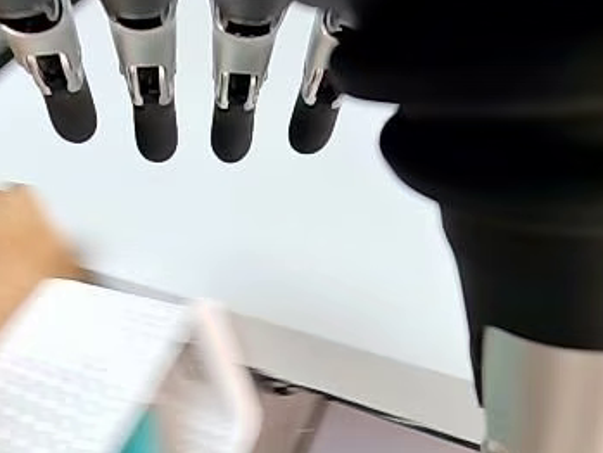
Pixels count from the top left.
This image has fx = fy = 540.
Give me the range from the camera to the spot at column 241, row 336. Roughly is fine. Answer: Around 45 centimetres.
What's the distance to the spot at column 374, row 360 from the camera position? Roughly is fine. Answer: Around 39 centimetres.
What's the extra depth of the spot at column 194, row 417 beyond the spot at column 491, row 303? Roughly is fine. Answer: Around 40 centimetres.
